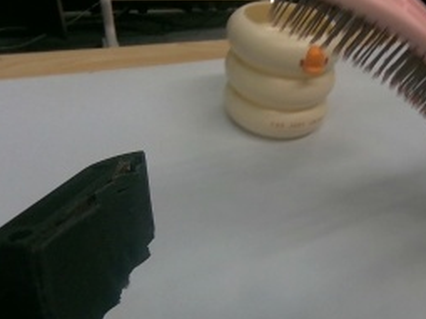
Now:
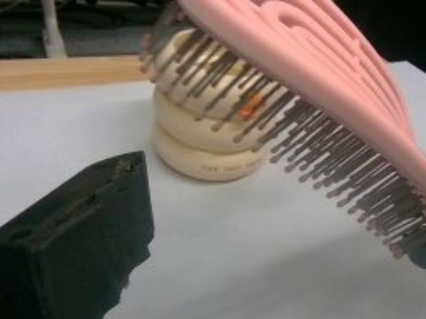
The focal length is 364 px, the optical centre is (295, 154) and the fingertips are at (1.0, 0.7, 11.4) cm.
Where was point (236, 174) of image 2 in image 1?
[302, 131]
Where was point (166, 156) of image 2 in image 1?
[237, 117]
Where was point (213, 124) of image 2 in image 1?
[281, 82]
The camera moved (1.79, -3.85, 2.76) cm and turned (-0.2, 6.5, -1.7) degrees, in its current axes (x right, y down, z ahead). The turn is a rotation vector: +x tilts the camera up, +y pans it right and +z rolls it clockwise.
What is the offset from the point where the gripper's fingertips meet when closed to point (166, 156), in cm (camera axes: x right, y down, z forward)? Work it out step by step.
Match in image 1: (237, 117)
Lens distortion: small
Without the rotation = (237, 117) rotated by (0.2, -6.5, 1.7) degrees = (195, 112)
Shift in y = 112 − 156 = -44 px
Pixels from centre = 112 − 154 = -42 px
Depth = (focal length × move down − pixels from centre × move ahead) ÷ shift = (364 × (-3.85) − (-42) × 2.76) ÷ (-44) = (-1401.4 − (-115.92)) ÷ (-44) = -1285.48 ÷ (-44) = 29.2 cm
Right of the camera = (x − centre x) × depth ÷ focal length = (166 − 295) × 29.2 ÷ 364 = -10.3 cm
Down from the camera = (y − centre y) × depth ÷ focal length = (156 − 154) × 29.2 ÷ 364 = 0.2 cm
Offset = (right, down, depth) − fingertips = (-10.3, 0.2, 29.2) − (1.0, 0.7, 11.4) = (-11.3, -0.5, 17.8) cm
Is that point where the fingertips would close? no
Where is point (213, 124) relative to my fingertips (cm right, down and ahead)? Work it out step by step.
Match in image 1: (281, 82)
Lens distortion: small
Without the rotation = (281, 82) rotated by (0.2, -6.5, 1.7) degrees = (241, 79)
Shift in y = 79 − 124 = -45 px
Pixels from centre = 79 − 154 = -75 px
Depth = (focal length × move down − pixels from centre × move ahead) ÷ shift = (364 × (-3.85) − (-75) × 2.76) ÷ (-45) = (-1401.4 − (-207)) ÷ (-45) = -1194.4 ÷ (-45) = 26.5 cm
Right of the camera = (x − centre x) × depth ÷ focal length = (213 − 295) × 26.5 ÷ 364 = -6.0 cm
Down from the camera = (y − centre y) × depth ÷ focal length = (124 − 154) × 26.5 ÷ 364 = -2.2 cm
Offset = (right, down, depth) − fingertips = (-6.0, -2.2, 26.5) − (1.0, 0.7, 11.4) = (-7.0, -2.9, 15.1) cm
Is that point where the fingertips would close? no
